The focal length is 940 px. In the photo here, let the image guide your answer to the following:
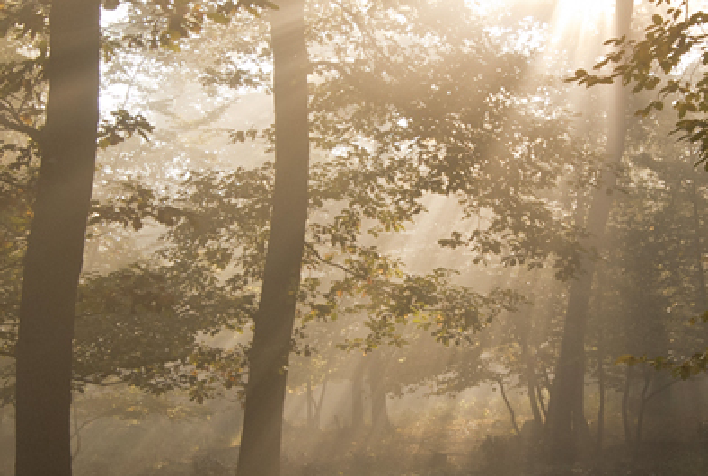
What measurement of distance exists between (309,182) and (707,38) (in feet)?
34.0

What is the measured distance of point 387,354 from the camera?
32563 mm

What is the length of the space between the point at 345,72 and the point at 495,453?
16.6 m

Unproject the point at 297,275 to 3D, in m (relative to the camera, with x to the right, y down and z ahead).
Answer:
(-0.88, 0.61, 15.37)

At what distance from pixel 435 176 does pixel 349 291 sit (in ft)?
8.46

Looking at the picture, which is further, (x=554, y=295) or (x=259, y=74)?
(x=554, y=295)

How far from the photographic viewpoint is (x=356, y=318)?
3519cm

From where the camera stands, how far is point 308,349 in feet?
53.1

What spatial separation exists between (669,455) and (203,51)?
16.2 metres

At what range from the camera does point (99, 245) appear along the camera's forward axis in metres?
27.2

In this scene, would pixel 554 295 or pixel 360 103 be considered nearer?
pixel 360 103

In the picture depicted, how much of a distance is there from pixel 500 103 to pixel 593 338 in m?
13.1

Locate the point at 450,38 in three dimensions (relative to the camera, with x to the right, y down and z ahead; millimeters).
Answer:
(1795, -3675, 17085)

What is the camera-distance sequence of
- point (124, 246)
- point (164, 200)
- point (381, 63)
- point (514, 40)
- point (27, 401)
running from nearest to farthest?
point (27, 401) < point (164, 200) < point (381, 63) < point (514, 40) < point (124, 246)

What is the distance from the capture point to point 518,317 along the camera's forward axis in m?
29.0

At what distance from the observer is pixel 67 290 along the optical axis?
31.8 feet

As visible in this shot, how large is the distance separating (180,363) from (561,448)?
582 inches

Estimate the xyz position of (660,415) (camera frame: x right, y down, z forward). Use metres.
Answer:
(9.55, 5.54, 28.46)

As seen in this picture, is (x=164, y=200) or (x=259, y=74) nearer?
(x=164, y=200)

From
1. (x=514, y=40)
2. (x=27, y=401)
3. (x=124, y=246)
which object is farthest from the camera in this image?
(x=124, y=246)

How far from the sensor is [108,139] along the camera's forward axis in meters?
11.1

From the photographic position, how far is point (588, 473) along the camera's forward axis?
2450 centimetres

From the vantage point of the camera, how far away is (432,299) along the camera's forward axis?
16451mm
